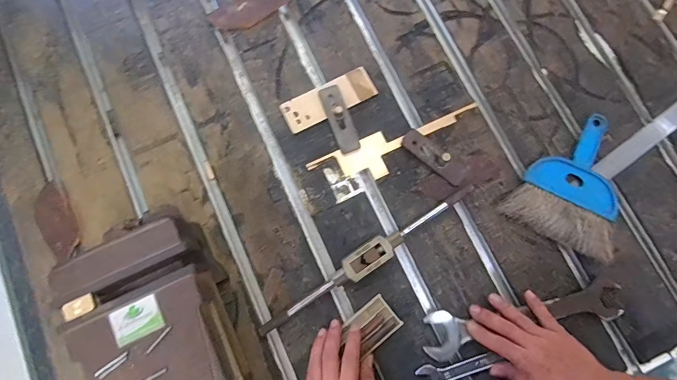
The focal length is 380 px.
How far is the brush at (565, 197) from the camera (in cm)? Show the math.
Opposite edges: (597, 113), (597, 260)
Real size across the view ≈ 20.0 cm
Apparent size = 260 - 113 = 147 px
Depth = focal length × real size / apparent size = 380 × 20.0 / 147 = 51.7 cm
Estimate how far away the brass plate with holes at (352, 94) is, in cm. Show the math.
Opposite edges: (284, 120), (370, 78)
Real size across the view ≈ 13.5 cm
Apparent size = √((370 - 284)² + (120 - 78)²) = 96 px
Depth = focal length × real size / apparent size = 380 × 13.5 / 96 = 53.4 cm
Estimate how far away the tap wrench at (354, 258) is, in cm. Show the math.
Opposite edges: (258, 331), (473, 187)
Real size across the view ≈ 33.9 cm
Apparent size = √((473 - 258)² + (331 - 187)²) = 259 px
Depth = focal length × real size / apparent size = 380 × 33.9 / 259 = 49.7 cm
